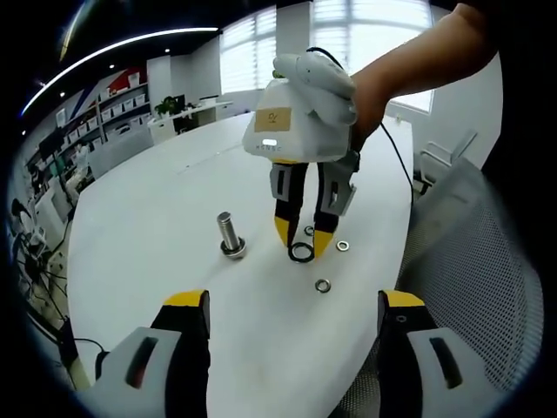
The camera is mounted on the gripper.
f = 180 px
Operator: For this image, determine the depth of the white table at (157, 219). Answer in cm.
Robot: 31.5
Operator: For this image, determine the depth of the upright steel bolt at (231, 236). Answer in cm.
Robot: 22.6
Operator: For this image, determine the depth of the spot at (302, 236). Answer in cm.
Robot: 28.1
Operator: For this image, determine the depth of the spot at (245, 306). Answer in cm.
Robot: 19.2
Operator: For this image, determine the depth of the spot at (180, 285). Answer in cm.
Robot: 20.6
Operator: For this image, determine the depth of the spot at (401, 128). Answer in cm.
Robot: 107.1
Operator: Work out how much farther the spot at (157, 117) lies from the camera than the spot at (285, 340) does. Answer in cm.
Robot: 212.3
